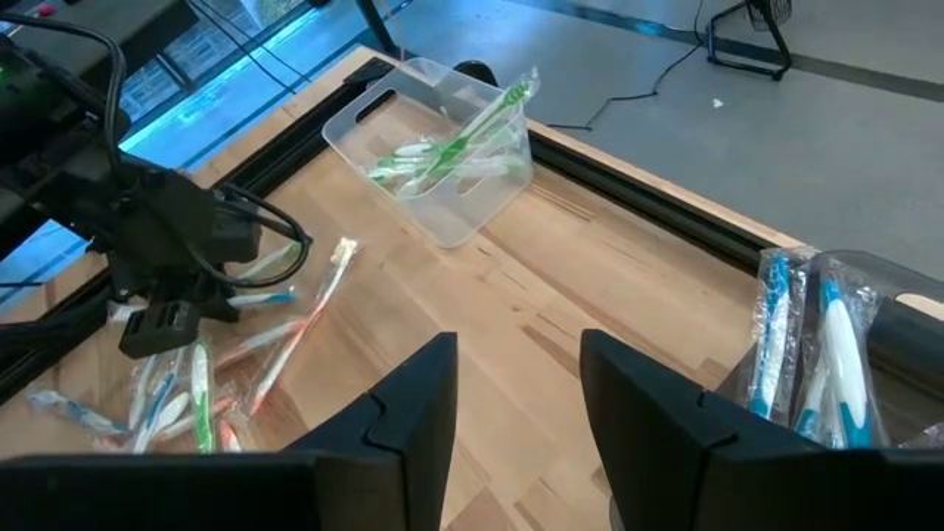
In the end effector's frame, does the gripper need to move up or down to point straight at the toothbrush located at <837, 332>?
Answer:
down
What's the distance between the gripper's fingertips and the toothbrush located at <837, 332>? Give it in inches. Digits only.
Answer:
8.2
